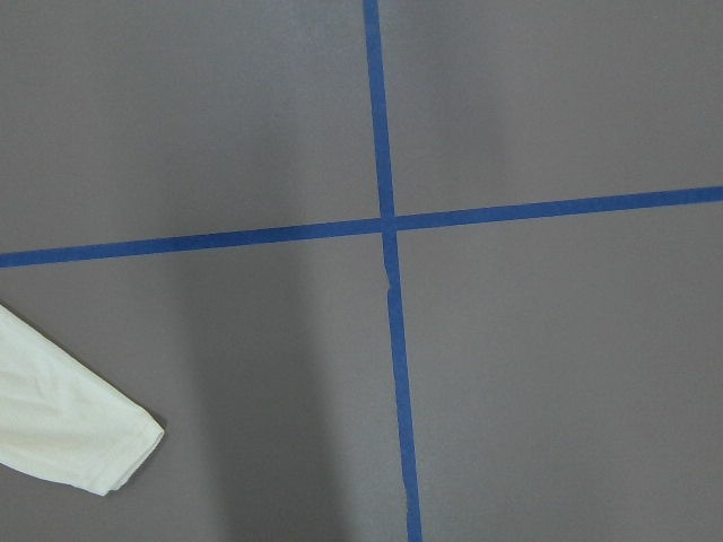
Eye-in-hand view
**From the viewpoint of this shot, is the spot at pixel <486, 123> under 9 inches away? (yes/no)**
No

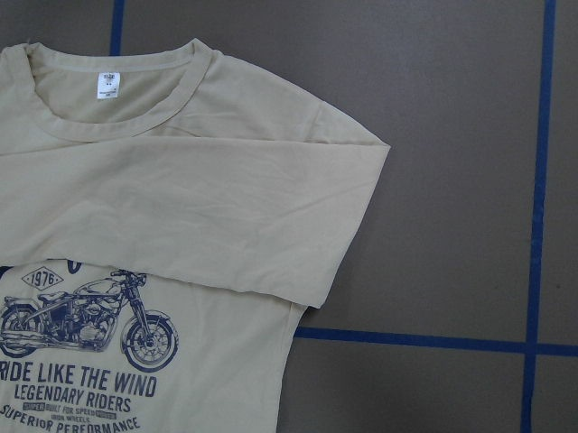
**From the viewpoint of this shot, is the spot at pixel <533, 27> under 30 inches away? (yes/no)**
Yes

